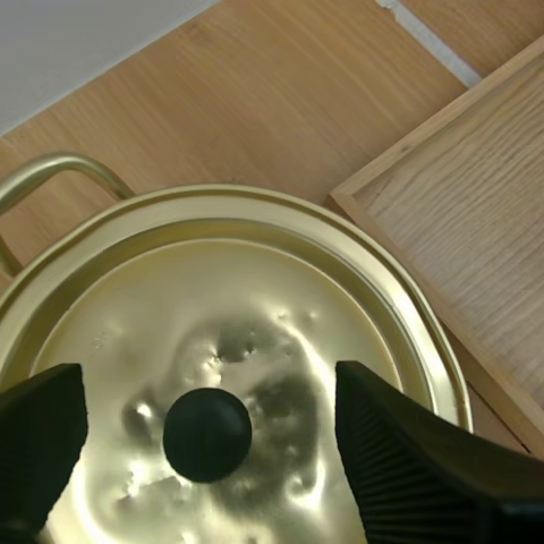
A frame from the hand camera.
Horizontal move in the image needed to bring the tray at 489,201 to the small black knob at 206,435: left.
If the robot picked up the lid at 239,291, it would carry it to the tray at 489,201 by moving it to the right in the frame.
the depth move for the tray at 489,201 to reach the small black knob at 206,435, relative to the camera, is closer
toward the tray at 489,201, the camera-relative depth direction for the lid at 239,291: farther
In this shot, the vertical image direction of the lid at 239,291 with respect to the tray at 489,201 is down.
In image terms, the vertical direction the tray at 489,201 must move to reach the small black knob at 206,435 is down.
